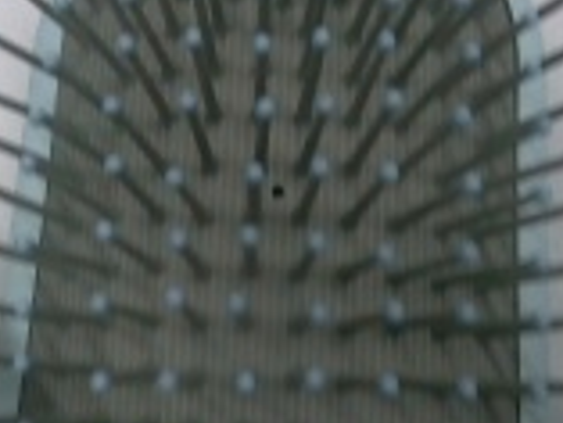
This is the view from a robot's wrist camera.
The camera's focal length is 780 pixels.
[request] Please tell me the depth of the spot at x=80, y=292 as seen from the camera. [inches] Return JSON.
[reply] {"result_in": 3}
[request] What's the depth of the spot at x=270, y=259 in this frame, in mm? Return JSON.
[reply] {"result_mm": 89}
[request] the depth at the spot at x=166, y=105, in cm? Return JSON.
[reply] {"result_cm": 9}
